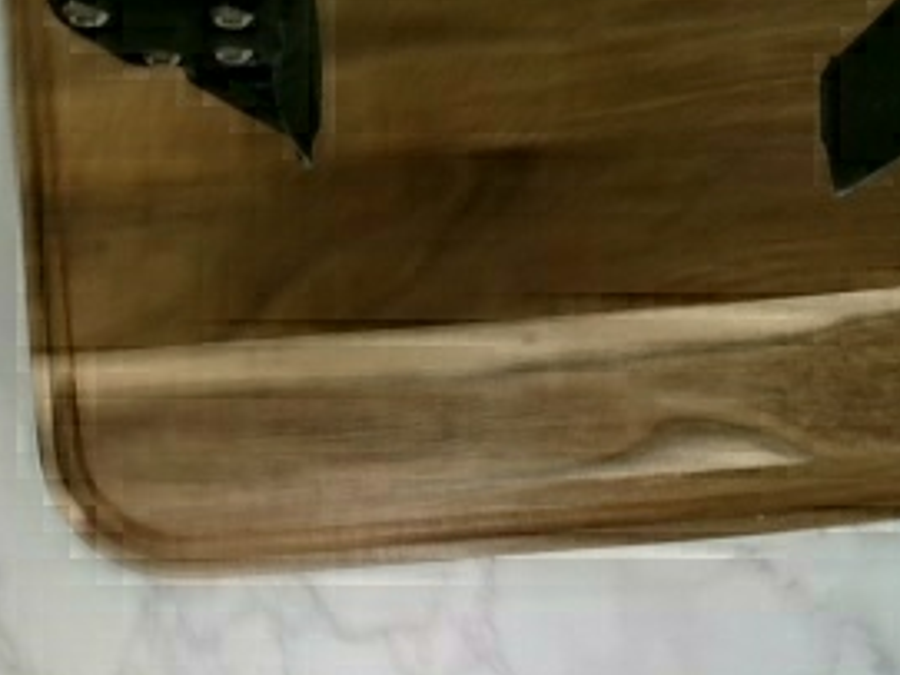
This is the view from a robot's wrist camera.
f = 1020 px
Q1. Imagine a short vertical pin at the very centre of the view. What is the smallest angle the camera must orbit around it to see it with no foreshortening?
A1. 77 degrees

